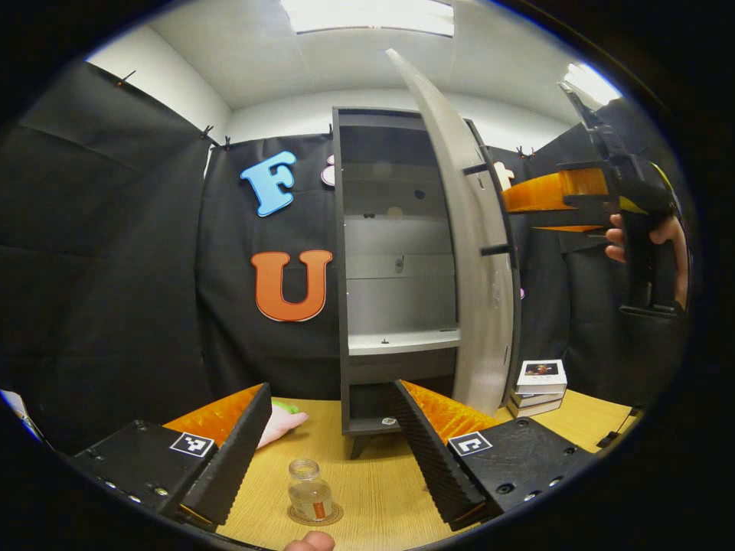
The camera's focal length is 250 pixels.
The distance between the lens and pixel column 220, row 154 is 88.6 centimetres.
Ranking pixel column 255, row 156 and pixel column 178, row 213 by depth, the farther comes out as pixel column 255, row 156.
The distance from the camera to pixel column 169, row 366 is 59.2 centimetres.
